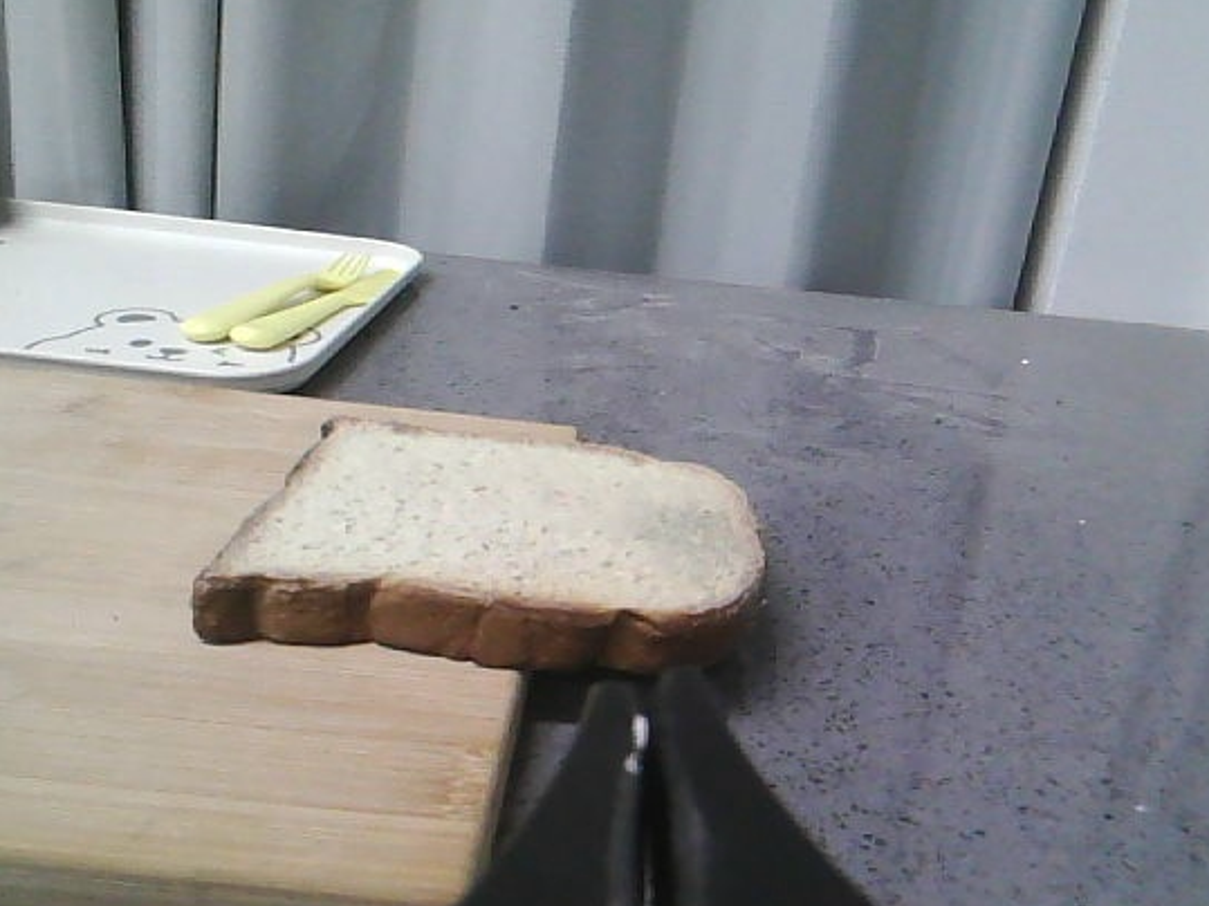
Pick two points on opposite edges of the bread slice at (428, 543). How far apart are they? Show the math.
Real size ~ 13.6 cm
Edge pixels: (241, 527), (762, 572)
Apparent size = sqrt((762 - 241)**2 + (572 - 527)**2) = 523 px
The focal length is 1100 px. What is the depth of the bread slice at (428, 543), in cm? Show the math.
Distance = focal length * real size / apparent size = 1100 * 13.6 / 523 = 28.6 cm
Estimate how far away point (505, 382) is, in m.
0.512
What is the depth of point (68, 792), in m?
0.214
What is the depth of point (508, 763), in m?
0.239
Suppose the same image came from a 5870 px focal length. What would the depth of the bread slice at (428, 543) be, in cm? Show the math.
Distance = focal length * real size / apparent size = 5870 * 13.6 / 523 = 152.6 cm
